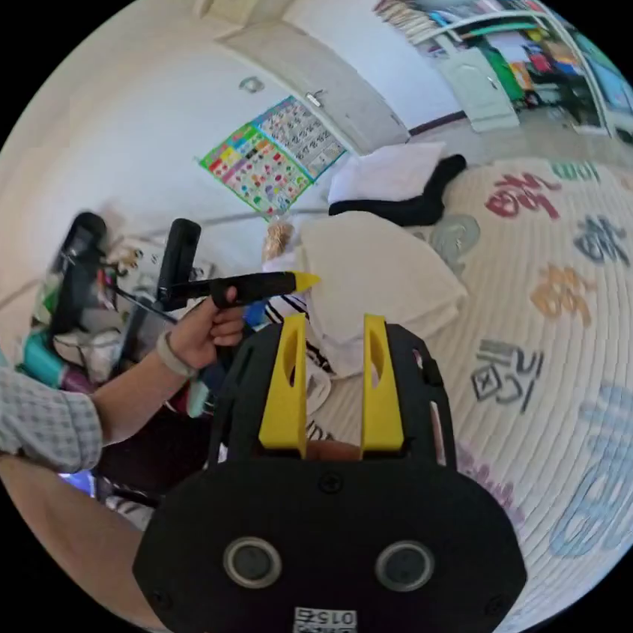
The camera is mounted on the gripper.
Input: Is the spot at pixel x=501, y=221 less than 30 centimetres from the camera? Answer yes or no.
Output: yes
Input: Find the distance between the spot at pixel x=452, y=177 and the camera. Use cm.
Output: 23.3
Input: Is the spot at pixel x=380, y=198 less than 10 centimetres away from where the picture was taken? Answer yes or no.
Output: no
Input: Give the depth of the spot at pixel x=344, y=129 relative to the camera. Use cm.
Output: 123.4
Input: closer one? the spot at pixel x=322, y=326 / the spot at pixel x=281, y=475
Output: spot at pixel x=281, y=475
